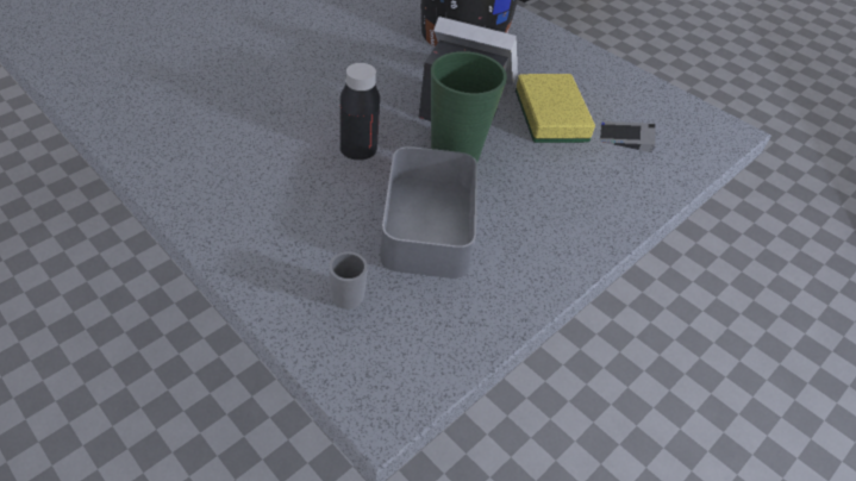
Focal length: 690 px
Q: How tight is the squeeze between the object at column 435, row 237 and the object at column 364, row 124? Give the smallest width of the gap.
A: 4.4 cm
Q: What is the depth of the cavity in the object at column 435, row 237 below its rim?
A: 4.2 cm
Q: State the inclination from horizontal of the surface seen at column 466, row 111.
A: 84 deg
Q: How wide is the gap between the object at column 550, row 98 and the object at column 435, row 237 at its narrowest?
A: 11.4 cm
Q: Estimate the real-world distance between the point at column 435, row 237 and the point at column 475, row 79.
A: 17.8 cm
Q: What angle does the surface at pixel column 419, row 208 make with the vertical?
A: 90 deg
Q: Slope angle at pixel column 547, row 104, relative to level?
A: 0 deg
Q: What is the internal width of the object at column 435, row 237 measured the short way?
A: 8.1 cm
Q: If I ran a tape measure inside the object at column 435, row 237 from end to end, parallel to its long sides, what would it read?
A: 12.6 cm
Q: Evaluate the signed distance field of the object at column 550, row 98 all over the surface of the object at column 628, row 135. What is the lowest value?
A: 1.1 cm
